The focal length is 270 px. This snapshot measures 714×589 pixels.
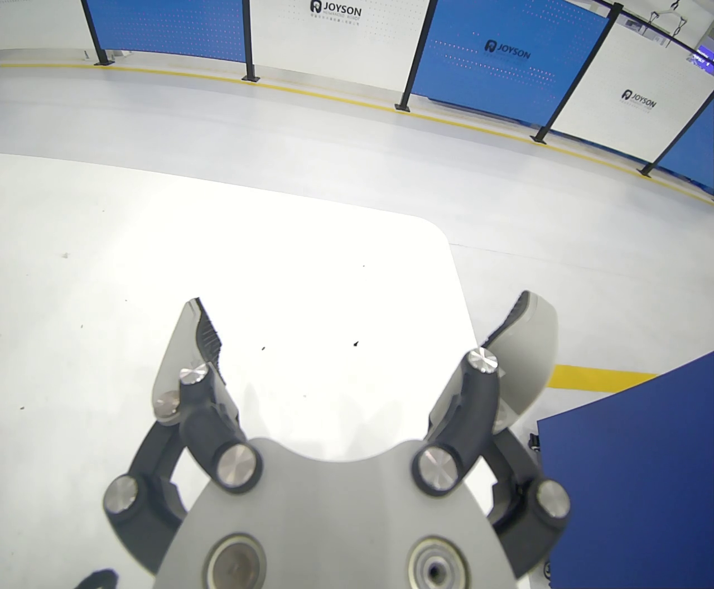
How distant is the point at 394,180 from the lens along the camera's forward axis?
1663 millimetres

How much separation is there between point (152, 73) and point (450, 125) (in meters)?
2.67

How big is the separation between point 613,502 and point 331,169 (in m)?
1.76

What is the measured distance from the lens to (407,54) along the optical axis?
212.0cm

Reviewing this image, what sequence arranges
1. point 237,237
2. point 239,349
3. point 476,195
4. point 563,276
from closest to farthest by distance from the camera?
1. point 239,349
2. point 237,237
3. point 563,276
4. point 476,195

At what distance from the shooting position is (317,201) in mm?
415

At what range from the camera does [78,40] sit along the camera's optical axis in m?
2.09

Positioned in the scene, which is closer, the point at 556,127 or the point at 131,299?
the point at 131,299

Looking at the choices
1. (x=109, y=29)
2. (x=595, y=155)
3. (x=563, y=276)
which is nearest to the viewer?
(x=563, y=276)

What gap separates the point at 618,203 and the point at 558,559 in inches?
106.50

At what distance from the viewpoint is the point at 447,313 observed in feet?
1.07

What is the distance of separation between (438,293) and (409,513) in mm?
314

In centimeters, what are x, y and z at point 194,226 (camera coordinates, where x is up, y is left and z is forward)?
(8.1, 19.6, 34.7)

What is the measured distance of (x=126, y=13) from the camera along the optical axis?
1.95 m

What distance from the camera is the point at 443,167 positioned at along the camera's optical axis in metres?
1.86

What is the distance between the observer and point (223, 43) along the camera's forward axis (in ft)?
7.00

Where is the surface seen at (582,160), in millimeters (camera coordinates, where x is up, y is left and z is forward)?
(1295, -2408, 2486)

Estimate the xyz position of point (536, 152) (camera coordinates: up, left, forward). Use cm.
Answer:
(126.4, -178.4, 234.3)

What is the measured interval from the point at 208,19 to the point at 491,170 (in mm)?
2568

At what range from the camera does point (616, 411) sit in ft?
1.87

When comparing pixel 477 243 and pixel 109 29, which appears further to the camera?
pixel 109 29

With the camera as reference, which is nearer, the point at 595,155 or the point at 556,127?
the point at 556,127

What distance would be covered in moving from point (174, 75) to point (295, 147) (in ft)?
5.12
